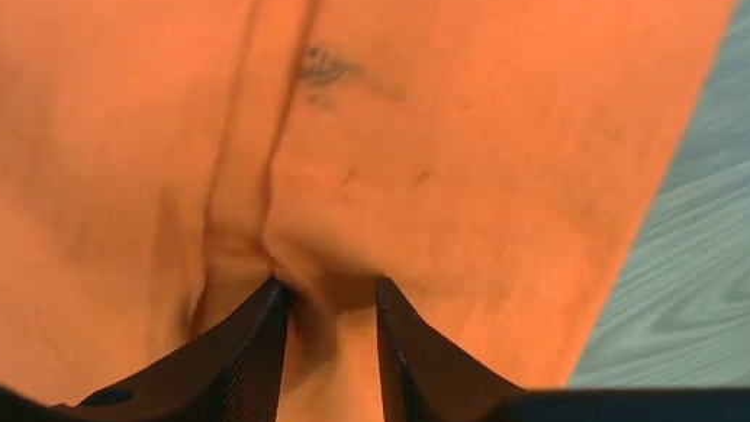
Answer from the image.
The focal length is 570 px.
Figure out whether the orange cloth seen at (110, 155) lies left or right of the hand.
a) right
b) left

b)

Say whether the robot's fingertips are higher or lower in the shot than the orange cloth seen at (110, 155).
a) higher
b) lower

b)

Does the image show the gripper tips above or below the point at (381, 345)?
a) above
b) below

a)

